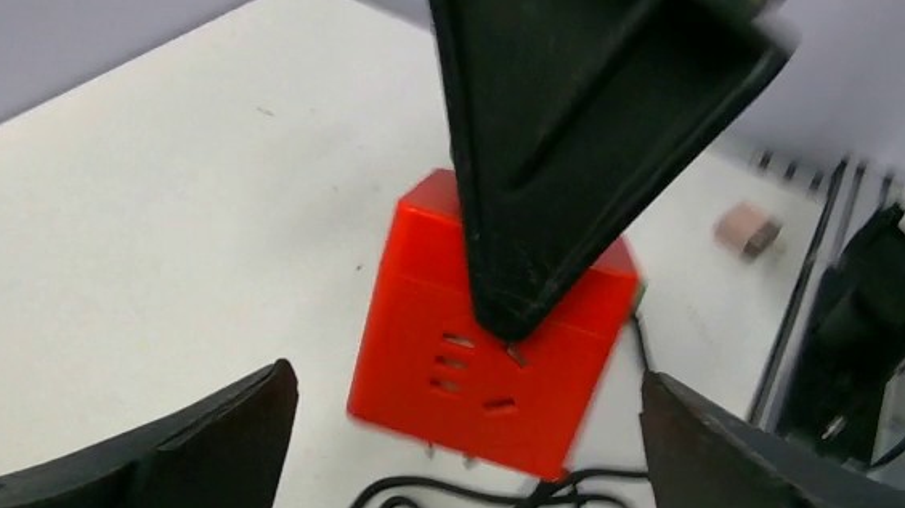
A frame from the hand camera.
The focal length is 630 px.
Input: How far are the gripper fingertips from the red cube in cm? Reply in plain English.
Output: Distance is 0.9 centimeters.
